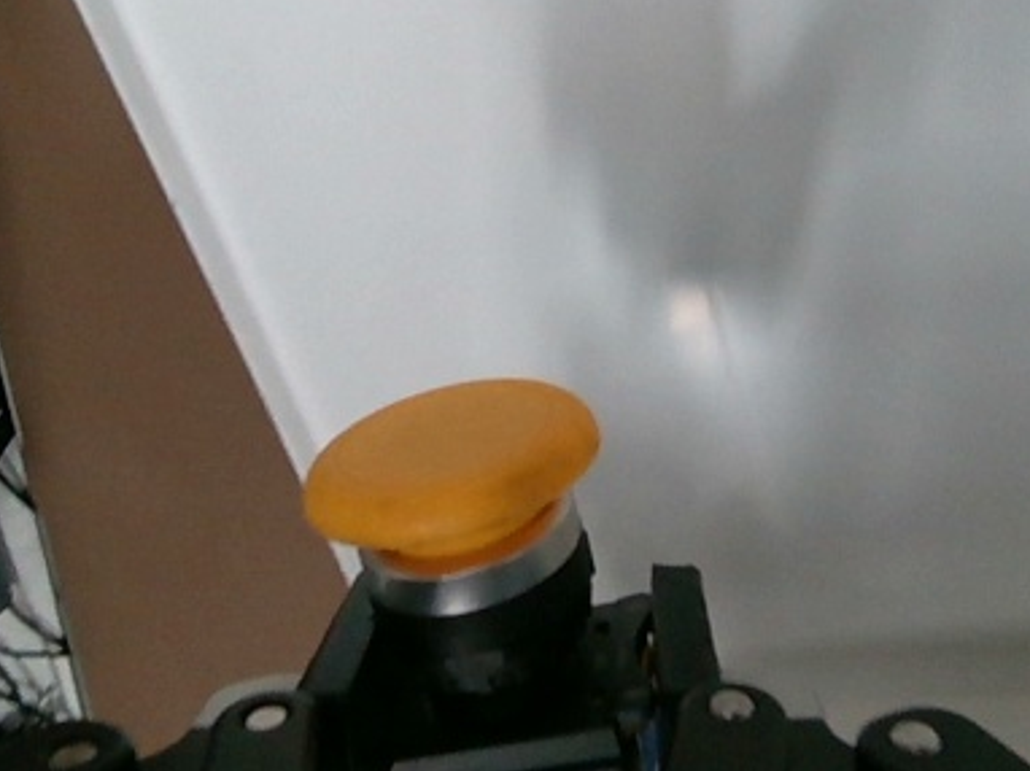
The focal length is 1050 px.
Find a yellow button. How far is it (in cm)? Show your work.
Position in the image: (454, 467)
Opposite edges: (311, 470), (586, 470)
Size in the image = 586 − 311 = 275 px
Physical size ≈ 3.5 cm
Distance = focal length × physical size ÷ size in the image = 1050 × 3.5 ÷ 275 = 13.4 cm
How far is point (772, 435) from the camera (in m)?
0.243
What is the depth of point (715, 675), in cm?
12.5
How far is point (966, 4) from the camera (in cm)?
19.1
